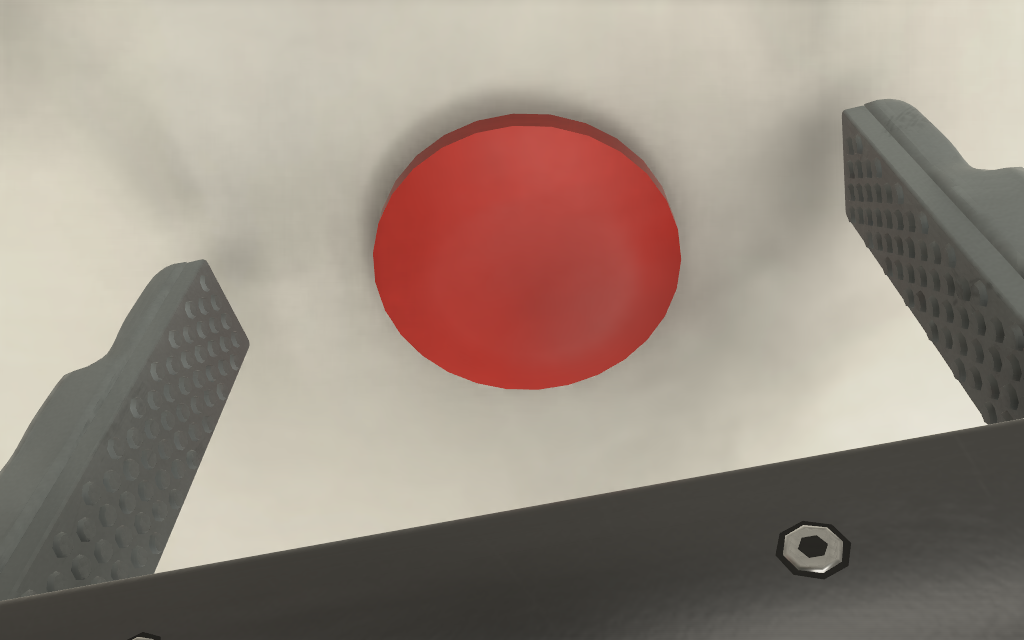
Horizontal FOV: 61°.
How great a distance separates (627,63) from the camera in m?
0.156

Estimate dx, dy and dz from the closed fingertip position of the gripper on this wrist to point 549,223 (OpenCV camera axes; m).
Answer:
(0.006, -0.004, 0.012)

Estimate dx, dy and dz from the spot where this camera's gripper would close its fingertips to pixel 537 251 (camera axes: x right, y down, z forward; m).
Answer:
(0.003, 0.001, 0.015)

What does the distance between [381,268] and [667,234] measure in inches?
2.25

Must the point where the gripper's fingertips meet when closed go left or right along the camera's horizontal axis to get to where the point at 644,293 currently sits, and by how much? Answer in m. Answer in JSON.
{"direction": "right", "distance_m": 0.025}

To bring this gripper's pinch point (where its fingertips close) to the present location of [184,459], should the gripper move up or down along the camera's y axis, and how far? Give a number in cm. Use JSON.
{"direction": "down", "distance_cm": 3.6}

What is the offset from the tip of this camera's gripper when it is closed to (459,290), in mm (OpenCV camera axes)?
(-12, 9, 21)

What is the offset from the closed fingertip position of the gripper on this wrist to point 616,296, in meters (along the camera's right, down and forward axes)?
(0.019, 0.010, 0.021)

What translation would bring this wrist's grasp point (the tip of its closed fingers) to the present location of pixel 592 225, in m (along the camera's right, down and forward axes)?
(0.014, -0.003, 0.012)

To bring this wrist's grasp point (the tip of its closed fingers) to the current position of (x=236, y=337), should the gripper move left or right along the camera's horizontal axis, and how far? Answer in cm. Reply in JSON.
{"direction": "left", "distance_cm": 5.2}

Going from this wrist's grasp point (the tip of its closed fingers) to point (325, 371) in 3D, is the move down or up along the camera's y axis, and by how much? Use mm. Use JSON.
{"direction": "down", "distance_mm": 27}

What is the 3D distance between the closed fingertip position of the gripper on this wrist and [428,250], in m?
0.024

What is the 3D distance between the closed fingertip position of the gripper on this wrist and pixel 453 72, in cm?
3.3

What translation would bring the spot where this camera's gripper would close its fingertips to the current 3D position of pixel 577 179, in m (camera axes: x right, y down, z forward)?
(0.011, -0.011, 0.008)

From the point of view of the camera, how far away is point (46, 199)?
0.172 m

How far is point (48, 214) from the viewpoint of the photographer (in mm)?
174

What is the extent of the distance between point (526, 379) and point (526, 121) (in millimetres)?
57

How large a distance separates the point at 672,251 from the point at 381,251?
0.189ft

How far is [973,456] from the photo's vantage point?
0.061m

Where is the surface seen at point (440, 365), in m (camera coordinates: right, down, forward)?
(-0.016, 0.010, 0.188)
